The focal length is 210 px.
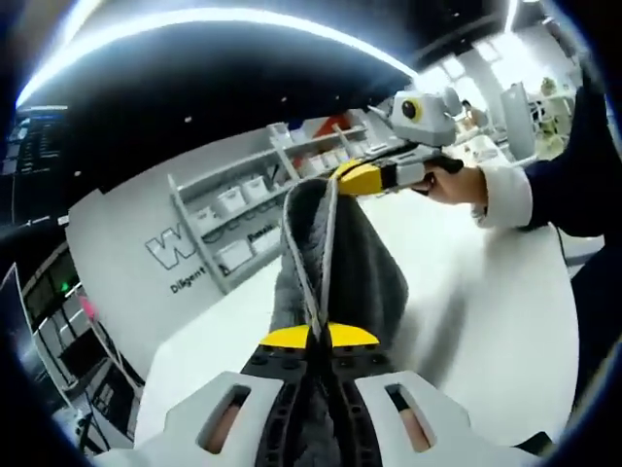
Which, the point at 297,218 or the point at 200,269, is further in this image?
the point at 200,269

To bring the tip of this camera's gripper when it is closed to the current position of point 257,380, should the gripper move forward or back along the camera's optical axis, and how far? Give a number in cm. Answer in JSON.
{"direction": "back", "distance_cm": 6.8}

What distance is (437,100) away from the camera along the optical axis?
16.8cm

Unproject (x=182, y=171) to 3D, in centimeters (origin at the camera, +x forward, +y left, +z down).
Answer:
(245.0, 192.6, -88.3)

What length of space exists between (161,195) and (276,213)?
70.01 inches

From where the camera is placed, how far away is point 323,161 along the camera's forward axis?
3207 mm

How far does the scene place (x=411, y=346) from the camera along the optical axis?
7.26 inches

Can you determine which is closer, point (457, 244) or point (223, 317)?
point (457, 244)

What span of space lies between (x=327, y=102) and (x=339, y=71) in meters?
0.964

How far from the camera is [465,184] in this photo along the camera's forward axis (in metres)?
0.223

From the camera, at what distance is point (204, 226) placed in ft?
6.813

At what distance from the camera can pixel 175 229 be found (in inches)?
88.91

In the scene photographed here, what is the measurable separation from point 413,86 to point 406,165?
5976 mm

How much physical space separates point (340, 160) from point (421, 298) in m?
3.524

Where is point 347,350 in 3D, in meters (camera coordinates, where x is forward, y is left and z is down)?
(0.081, -0.015, 0.053)

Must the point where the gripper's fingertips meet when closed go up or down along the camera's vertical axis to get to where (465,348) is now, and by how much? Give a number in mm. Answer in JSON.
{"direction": "down", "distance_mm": 62}

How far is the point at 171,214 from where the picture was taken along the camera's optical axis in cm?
226.0

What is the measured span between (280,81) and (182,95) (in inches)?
58.67

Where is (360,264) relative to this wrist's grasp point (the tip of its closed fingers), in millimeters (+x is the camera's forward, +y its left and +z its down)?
(54, -43, -22)

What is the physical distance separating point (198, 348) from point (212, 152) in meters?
3.073

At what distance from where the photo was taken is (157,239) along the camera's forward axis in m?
2.079

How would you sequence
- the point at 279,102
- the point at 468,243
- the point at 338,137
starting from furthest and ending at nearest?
the point at 338,137, the point at 279,102, the point at 468,243

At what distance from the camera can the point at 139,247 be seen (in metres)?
1.885

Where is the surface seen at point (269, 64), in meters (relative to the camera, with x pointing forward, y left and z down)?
(2.006, 0.596, -2.220)

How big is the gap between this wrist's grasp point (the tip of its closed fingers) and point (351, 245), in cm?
7.8

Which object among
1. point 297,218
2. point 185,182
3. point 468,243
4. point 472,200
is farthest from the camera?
point 185,182

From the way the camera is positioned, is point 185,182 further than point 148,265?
Yes
